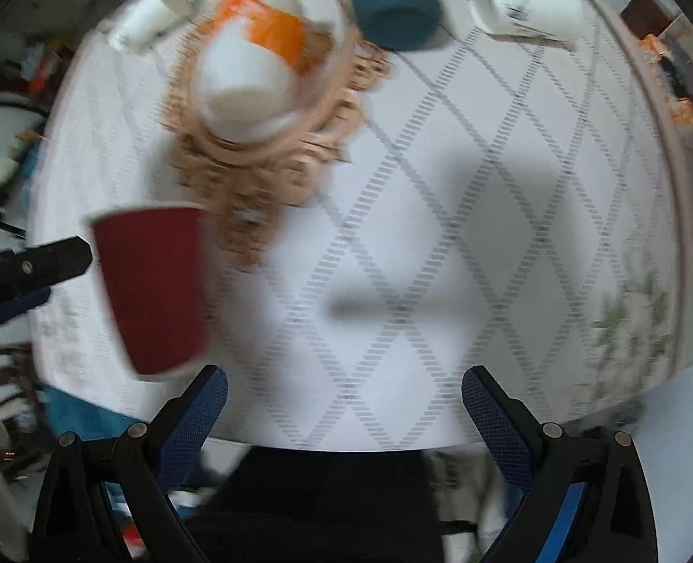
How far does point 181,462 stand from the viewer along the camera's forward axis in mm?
64

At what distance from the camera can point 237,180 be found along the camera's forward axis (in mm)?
186

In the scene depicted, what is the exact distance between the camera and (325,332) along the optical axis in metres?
0.184

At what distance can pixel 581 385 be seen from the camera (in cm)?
15.9

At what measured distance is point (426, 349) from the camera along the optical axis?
176 millimetres

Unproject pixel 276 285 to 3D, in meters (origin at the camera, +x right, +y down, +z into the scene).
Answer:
(-0.046, 0.002, 0.187)

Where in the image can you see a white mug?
(529, 7)

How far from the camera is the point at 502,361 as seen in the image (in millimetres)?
169

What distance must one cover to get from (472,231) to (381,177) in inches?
2.59

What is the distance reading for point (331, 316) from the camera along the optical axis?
18.3 cm

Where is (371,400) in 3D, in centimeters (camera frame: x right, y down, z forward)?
(1.6, 7.9, 18.3)

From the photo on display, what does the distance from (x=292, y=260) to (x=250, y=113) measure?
10.4 cm

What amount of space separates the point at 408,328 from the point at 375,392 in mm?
49

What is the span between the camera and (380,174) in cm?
17.4

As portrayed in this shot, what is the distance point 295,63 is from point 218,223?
12.1 cm
